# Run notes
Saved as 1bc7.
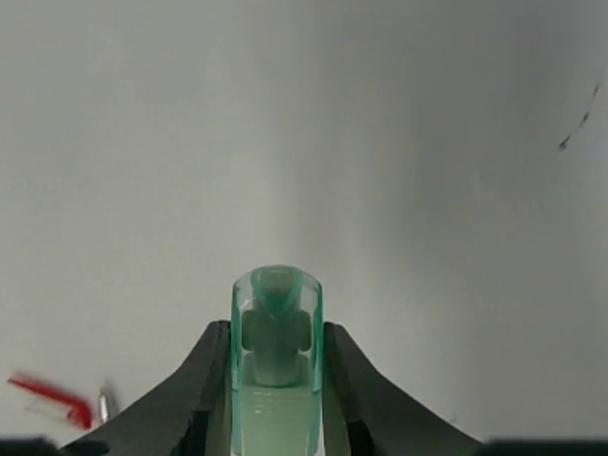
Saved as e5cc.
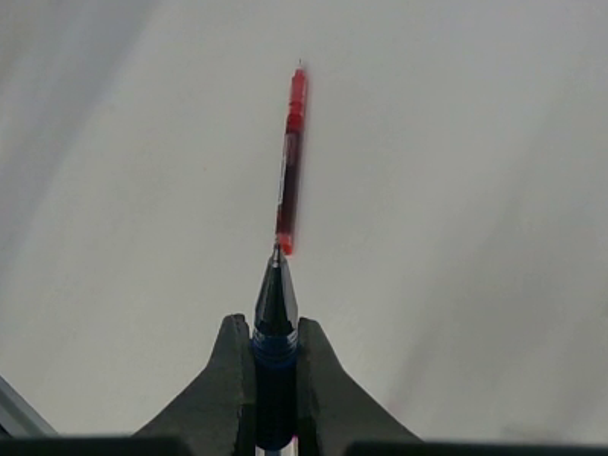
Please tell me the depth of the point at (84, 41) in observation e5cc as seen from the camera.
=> 451 mm
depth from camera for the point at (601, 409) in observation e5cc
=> 265 mm
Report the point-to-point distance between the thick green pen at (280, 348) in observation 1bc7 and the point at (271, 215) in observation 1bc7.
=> 109 mm
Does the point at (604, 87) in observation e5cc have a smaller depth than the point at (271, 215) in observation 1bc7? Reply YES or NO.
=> NO
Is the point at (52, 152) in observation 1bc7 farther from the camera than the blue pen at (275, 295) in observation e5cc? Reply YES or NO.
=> YES
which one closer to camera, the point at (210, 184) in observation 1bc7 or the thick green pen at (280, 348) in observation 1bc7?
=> The thick green pen at (280, 348) in observation 1bc7
